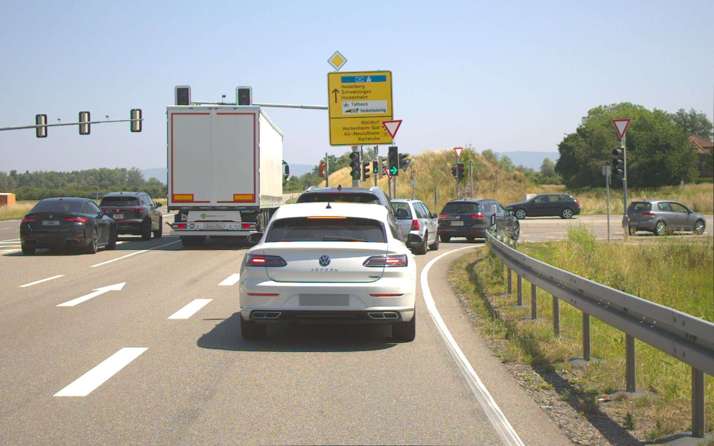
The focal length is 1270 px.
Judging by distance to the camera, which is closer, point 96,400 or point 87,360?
point 96,400

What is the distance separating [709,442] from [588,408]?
1.68 metres

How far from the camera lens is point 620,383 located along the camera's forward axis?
10525 millimetres

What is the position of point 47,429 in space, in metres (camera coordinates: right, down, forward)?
(-1.99, 1.36, 8.24)

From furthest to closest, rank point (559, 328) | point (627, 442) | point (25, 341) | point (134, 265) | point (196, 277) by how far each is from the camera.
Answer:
point (134, 265) → point (196, 277) → point (559, 328) → point (25, 341) → point (627, 442)

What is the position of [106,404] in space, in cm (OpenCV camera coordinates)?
(-180, 134, 925)

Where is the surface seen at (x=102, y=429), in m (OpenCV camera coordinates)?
(-1.63, 1.36, 8.27)

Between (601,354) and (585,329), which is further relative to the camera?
(585,329)

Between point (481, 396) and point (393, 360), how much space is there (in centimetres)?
233

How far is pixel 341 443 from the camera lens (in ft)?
25.8

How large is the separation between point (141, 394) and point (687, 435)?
410 cm

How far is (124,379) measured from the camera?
10540 mm

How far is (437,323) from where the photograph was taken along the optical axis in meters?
15.1

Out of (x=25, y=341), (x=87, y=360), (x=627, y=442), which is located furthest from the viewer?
(x=25, y=341)

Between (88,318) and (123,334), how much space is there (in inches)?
78.8

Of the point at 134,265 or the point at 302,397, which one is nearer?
the point at 302,397

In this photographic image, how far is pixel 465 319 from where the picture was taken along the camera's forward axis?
15.7 meters

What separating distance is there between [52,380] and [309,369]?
2181mm

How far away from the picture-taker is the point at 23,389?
9.98 meters

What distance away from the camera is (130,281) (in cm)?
2223

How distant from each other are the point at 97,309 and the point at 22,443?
30.4 ft

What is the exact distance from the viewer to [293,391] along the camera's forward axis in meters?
9.96

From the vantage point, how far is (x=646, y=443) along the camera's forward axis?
8094 mm
